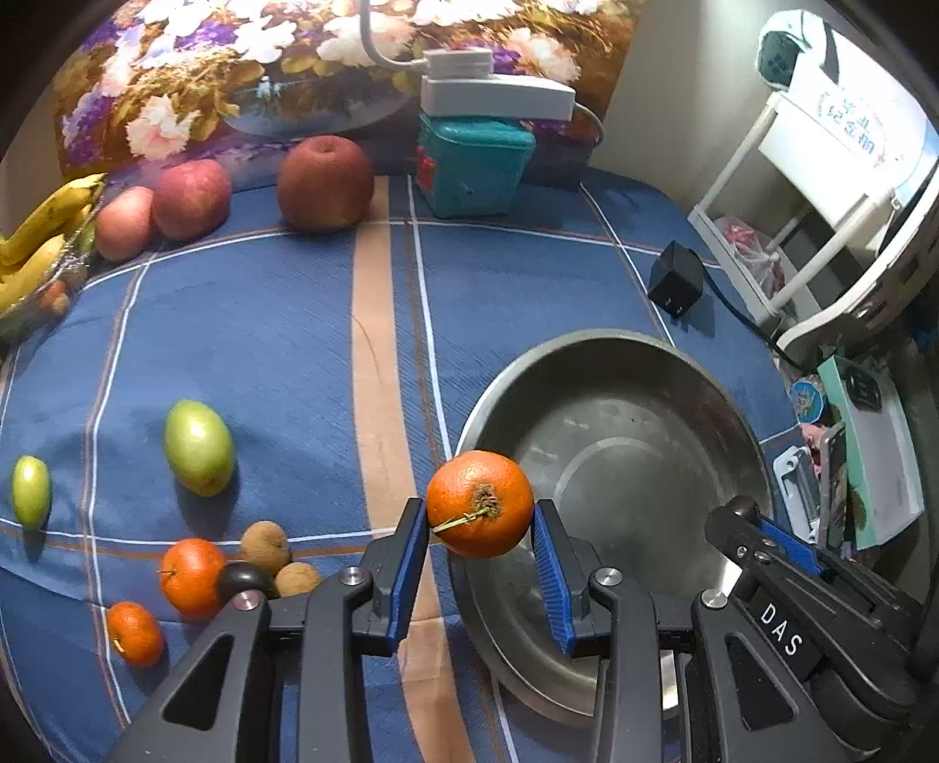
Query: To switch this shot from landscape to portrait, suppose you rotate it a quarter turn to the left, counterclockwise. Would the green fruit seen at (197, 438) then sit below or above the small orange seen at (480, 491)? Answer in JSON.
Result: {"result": "below"}
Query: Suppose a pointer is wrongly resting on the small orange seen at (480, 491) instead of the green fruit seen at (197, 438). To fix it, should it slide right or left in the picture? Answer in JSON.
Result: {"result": "left"}
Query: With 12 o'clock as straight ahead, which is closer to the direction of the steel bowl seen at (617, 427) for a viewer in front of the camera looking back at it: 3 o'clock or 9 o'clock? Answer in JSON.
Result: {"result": "9 o'clock"}
